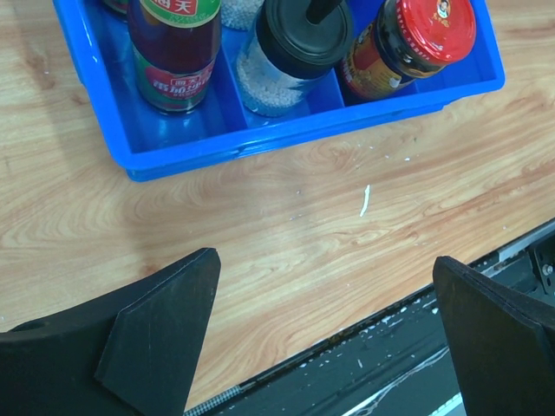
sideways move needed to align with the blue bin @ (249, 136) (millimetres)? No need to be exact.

left 52

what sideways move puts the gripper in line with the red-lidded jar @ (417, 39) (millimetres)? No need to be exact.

right 58

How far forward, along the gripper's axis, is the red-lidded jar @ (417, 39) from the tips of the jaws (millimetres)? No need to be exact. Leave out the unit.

162

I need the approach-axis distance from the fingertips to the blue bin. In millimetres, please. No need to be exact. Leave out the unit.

114

